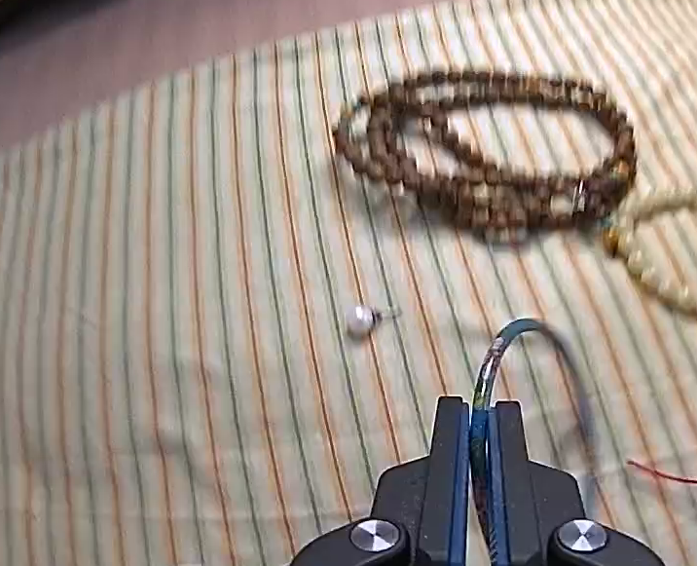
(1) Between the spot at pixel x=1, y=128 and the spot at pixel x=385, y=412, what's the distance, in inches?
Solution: Approximately 9.5 inches.
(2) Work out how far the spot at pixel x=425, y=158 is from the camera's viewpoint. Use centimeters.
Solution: Roughly 22.8 centimeters.
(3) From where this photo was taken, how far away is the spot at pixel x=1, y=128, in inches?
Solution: That's 10.5 inches.
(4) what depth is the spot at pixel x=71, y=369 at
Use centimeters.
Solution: I'd estimate 20.0 centimeters.
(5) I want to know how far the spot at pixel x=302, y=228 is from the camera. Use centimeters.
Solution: The depth is 21.7 centimeters.
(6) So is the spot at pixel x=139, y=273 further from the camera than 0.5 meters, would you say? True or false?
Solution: False.
